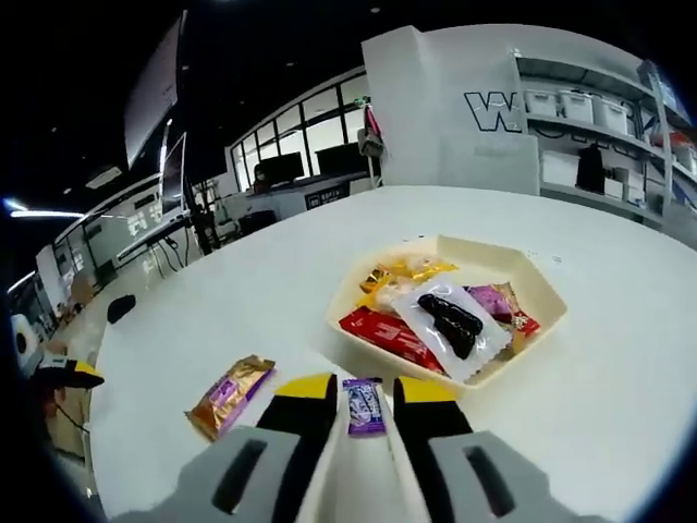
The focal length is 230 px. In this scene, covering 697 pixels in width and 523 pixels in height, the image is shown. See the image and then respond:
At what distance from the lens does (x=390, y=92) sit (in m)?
1.877

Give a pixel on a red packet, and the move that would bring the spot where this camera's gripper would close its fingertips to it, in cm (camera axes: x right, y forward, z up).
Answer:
(381, 332), offset (0.3, 3.3, 1.2)

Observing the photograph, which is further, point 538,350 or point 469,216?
point 469,216

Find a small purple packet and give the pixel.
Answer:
(363, 405)

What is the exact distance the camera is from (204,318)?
251 millimetres

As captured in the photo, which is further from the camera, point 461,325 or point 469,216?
point 469,216

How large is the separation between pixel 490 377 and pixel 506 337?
48 millimetres

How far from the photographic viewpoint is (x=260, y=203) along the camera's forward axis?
2.421 metres

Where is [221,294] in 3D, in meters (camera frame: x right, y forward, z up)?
(-0.217, 0.305, -0.034)

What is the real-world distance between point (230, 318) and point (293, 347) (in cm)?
11.4

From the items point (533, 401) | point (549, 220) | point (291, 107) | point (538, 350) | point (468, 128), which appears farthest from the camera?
point (291, 107)

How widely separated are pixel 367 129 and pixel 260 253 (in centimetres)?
223.1

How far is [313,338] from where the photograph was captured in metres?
0.203

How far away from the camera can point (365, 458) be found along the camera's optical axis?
0.100 m

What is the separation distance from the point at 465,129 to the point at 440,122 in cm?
26.6

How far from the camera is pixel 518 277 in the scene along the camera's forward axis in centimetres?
20.6

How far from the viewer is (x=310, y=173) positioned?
3821 mm

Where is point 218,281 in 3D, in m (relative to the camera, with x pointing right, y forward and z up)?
(-0.255, 0.349, -0.016)

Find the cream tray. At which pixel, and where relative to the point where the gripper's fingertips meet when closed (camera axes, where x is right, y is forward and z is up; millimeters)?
[545,294], offset (153, 29, 35)

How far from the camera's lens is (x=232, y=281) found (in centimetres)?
34.1
